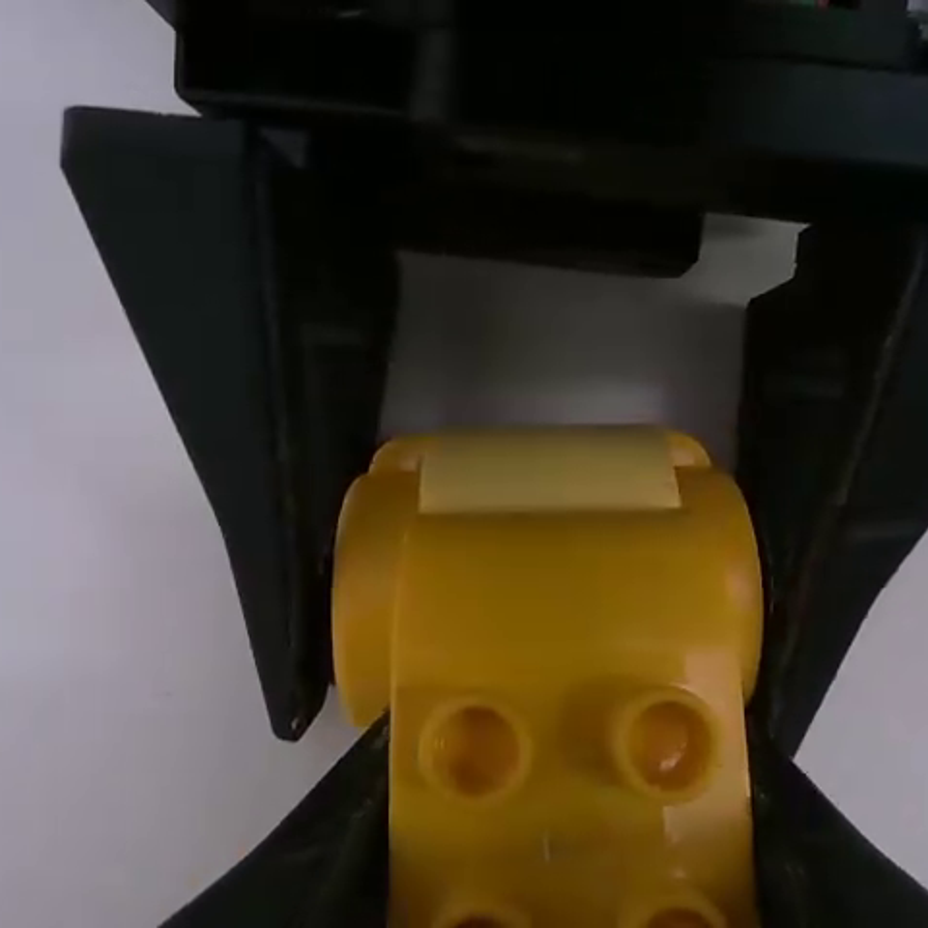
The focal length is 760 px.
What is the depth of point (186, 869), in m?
0.114
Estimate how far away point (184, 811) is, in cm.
11.6
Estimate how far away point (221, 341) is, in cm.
7.8
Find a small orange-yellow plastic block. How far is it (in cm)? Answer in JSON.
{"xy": [548, 590], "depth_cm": 7.2}
